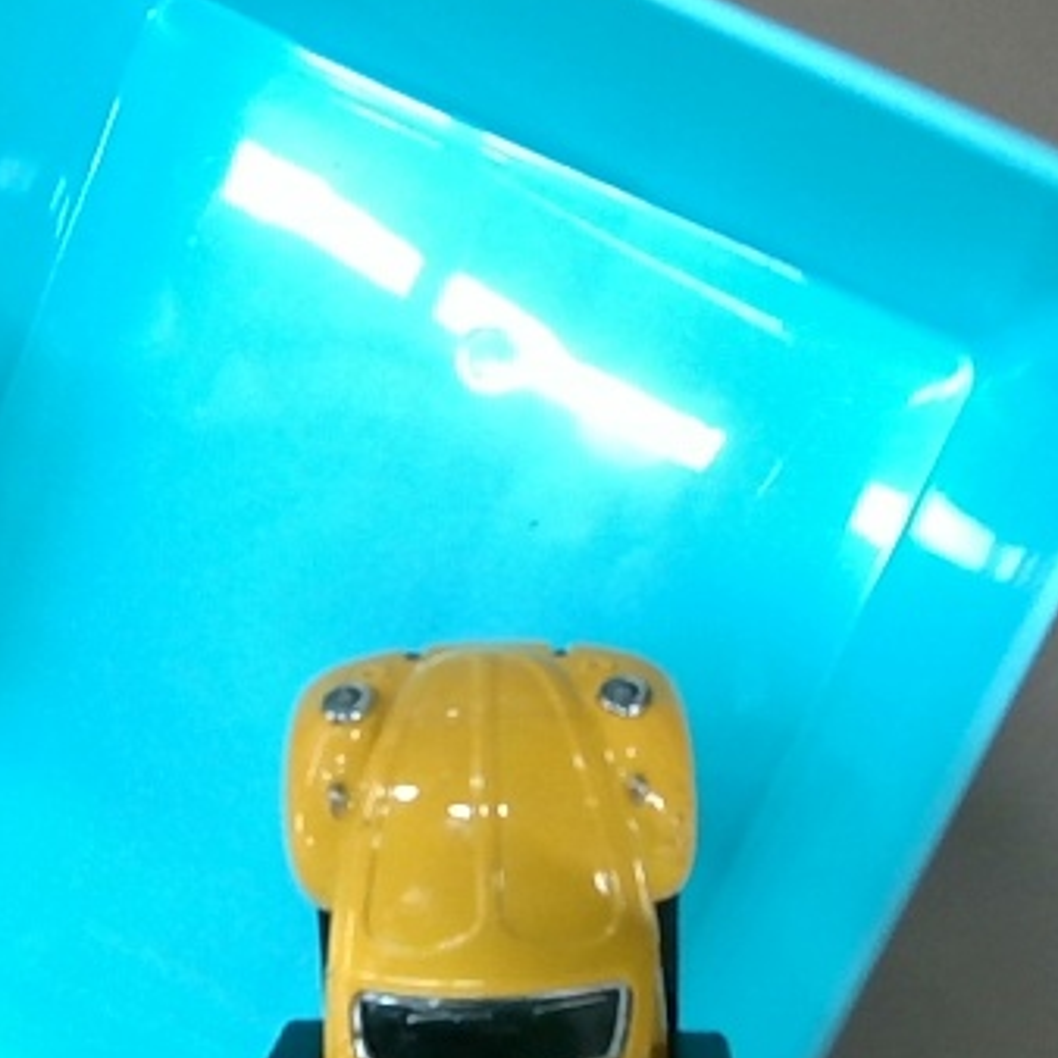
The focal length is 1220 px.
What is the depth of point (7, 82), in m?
0.26
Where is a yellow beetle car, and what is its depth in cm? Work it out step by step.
Pixel: (489, 1015)
Edge pixels: (327, 1029), (668, 1029)
Apparent size = 668 − 327 = 341 px
Real size ≈ 3.8 cm
Distance from the camera = focal length × real size ÷ apparent size = 1220 × 3.8 ÷ 341 = 13.6 cm
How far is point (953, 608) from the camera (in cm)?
24.8
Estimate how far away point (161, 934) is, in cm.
32.7
